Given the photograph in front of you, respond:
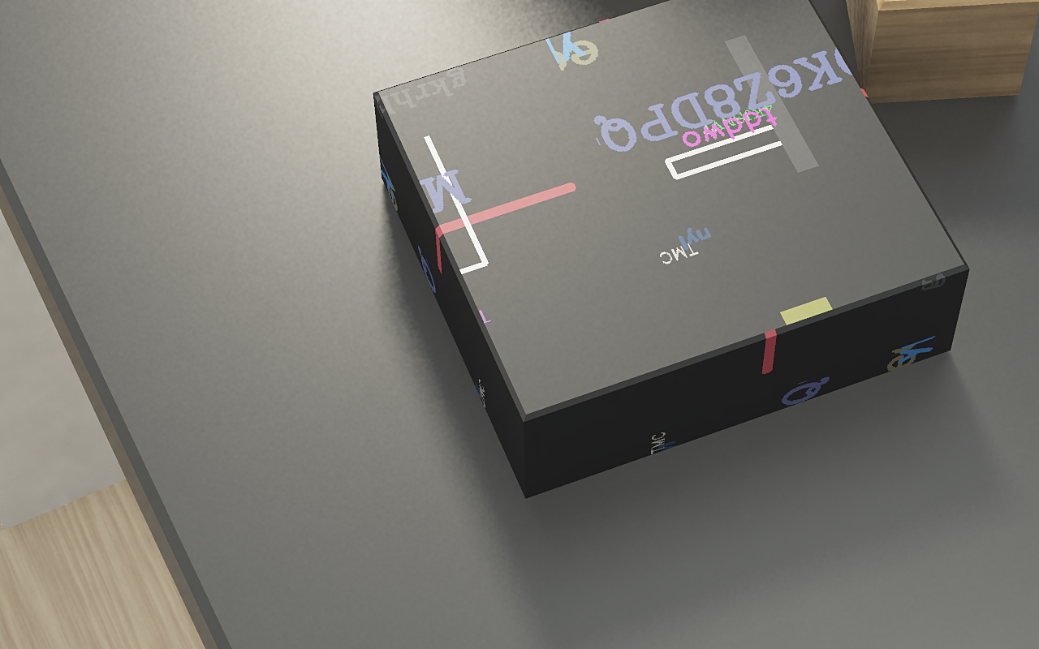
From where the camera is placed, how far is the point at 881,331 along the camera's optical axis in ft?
1.503

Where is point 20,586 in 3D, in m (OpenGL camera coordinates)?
(-0.271, -0.142, -1.392)

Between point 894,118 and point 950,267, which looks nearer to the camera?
point 950,267

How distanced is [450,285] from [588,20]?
0.084 m

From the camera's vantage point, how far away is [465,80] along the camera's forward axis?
0.475 m

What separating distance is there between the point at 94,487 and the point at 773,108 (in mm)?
998

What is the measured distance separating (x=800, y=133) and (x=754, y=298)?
3.8 centimetres

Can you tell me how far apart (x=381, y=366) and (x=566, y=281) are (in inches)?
1.75

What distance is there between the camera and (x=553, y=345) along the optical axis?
44.3cm

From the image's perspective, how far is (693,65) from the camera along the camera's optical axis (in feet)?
1.563

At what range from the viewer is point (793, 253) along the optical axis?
1.486 ft

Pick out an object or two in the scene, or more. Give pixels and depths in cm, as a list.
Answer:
- box (664,229): 45.6 cm

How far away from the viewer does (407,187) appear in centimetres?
47.2

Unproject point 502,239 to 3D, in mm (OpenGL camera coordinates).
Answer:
(-3, 15, -456)

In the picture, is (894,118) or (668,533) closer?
(668,533)

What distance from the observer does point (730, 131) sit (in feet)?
1.535

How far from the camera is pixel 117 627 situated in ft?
4.518
